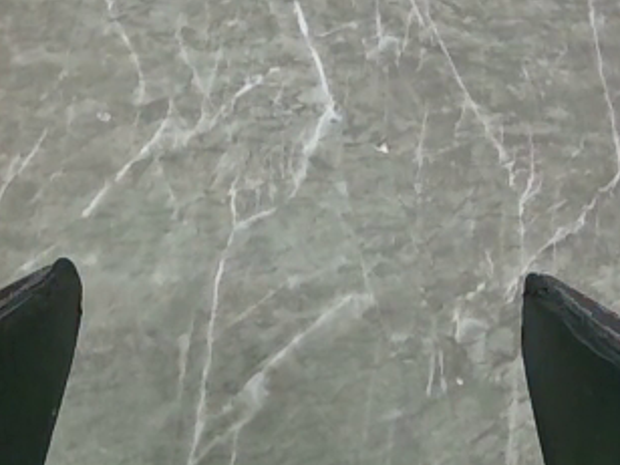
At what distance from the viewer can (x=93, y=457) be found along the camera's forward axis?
1.230 ft

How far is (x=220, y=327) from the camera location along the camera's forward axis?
1.393 feet

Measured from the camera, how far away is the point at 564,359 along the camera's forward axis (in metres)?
0.122

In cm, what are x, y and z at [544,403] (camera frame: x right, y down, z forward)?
(4.0, 2.9, 13.3)

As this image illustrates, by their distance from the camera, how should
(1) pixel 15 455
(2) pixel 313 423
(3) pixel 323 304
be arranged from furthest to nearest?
1. (3) pixel 323 304
2. (2) pixel 313 423
3. (1) pixel 15 455

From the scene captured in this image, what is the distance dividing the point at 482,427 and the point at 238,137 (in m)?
0.222

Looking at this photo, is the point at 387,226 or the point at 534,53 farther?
the point at 534,53

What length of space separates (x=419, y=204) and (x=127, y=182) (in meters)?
0.183

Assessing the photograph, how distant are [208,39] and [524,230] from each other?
244mm

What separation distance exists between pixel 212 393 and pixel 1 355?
29.7 centimetres

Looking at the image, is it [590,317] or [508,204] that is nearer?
[590,317]

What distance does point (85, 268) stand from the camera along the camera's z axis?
16.36 inches

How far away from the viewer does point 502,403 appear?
0.458m

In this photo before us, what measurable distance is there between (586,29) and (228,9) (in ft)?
1.020

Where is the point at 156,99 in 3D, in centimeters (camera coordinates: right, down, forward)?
(-9.3, -8.1, 47.7)

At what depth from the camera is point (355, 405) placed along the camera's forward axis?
0.429m

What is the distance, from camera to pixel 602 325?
11.3cm

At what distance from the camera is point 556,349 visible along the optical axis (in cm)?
12.6

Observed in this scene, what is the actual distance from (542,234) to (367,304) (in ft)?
0.479

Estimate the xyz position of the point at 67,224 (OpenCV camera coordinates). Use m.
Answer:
(-0.129, -0.005, 0.423)

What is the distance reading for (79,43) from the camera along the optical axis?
478 mm

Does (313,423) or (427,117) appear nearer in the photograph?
(313,423)

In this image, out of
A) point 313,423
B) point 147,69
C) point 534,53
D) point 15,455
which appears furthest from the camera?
point 534,53
